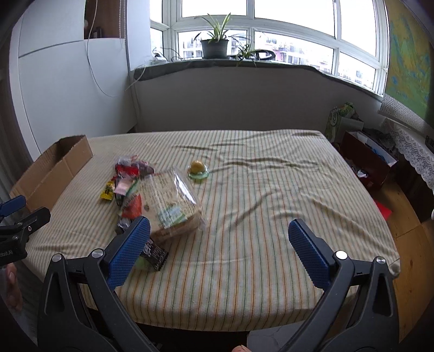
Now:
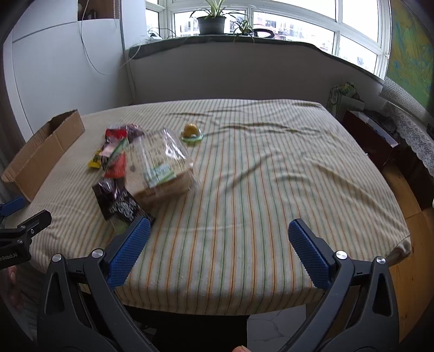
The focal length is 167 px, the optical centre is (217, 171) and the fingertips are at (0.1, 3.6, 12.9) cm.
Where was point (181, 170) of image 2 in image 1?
[191, 213]
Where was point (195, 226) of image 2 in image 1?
[204, 260]
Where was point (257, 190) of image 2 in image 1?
[257, 228]
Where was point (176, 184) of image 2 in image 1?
[187, 225]
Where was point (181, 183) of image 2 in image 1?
[191, 223]
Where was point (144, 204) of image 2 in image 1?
[159, 241]
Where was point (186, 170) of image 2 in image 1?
[195, 212]
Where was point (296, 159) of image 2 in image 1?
[294, 195]
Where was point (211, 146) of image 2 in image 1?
[216, 183]
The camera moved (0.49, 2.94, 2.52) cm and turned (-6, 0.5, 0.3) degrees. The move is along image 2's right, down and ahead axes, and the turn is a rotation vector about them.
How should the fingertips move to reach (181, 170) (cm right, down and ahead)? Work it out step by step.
In image 1: (191, 213)
Lens distortion: small
With the camera's turn undone = (191, 213) rotated by (6, -0.5, -0.3) degrees = (190, 195)
Shift in y = 195 - 170 = 25 px
Pixels from centre = 195 - 171 = 24 px
Depth = (focal length × move down - pixels from centre × move ahead) / shift = (167 × 2.94 - 24 × 2.52) / 25 = (490.98 - 60.48) / 25 = 430.5 / 25 = 17.2 cm
Right of the camera = (x - centre x) × depth / focal length = (181 - 217) × 17.2 / 167 = -3.7 cm
Down from the camera = (y - centre y) × depth / focal length = (170 - 171) × 17.2 / 167 = -0.1 cm
Offset = (right, down, depth) - fingertips = (-3.7, -0.1, 17.2) - (0.1, 3.6, 12.9) = (-3.8, -3.7, 4.3) cm
Would the fingertips close on that exact spot? no
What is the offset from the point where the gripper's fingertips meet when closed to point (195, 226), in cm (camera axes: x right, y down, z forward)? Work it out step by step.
In image 1: (204, 260)
Lens distortion: too large to triangulate
Depth ≈ 15.3 cm
Right of the camera ≈ -2.1 cm
Down from the camera ≈ 5.3 cm
Offset = (right, down, depth) - fingertips = (-2.1, 5.3, 15.3) - (0.1, 3.6, 12.9) = (-2.2, 1.7, 2.4) cm
Would the fingertips close on that exact spot? no
